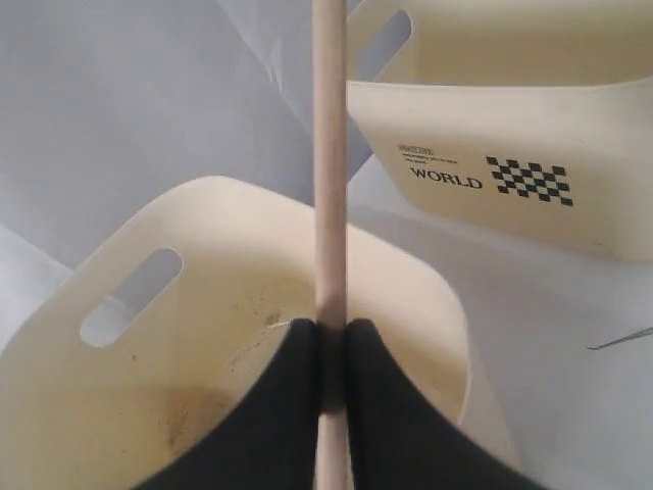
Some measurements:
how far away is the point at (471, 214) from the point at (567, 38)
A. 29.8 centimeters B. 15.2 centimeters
B
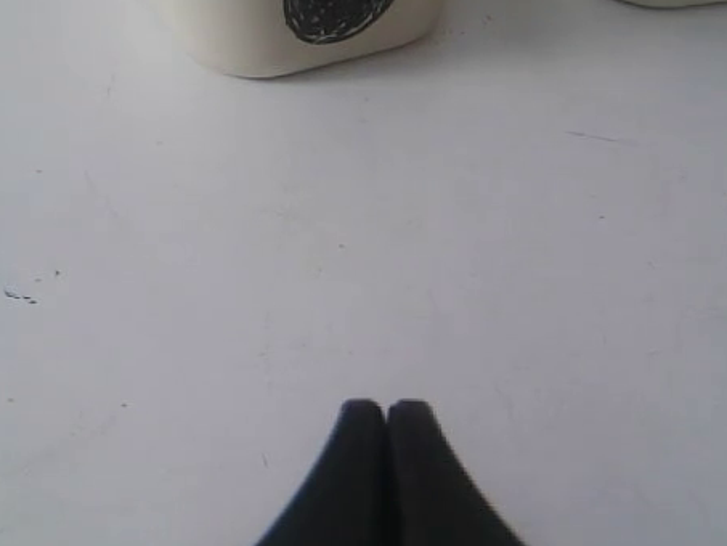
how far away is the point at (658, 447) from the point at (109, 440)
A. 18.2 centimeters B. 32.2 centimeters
A
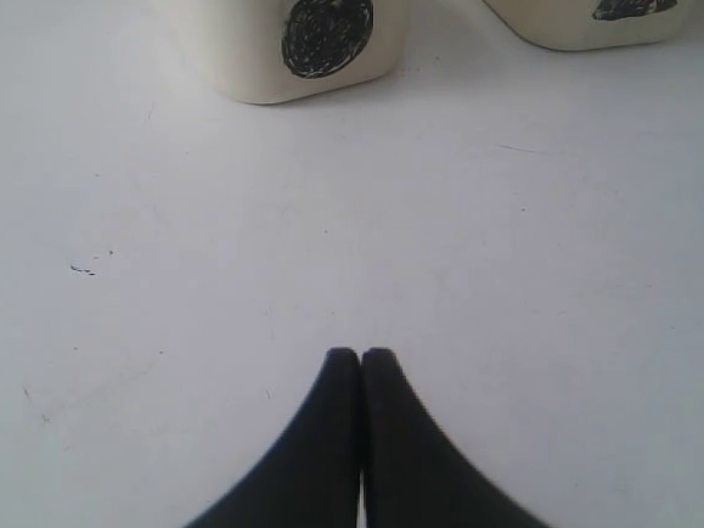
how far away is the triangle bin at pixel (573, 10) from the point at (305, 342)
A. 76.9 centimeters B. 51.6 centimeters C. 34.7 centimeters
C
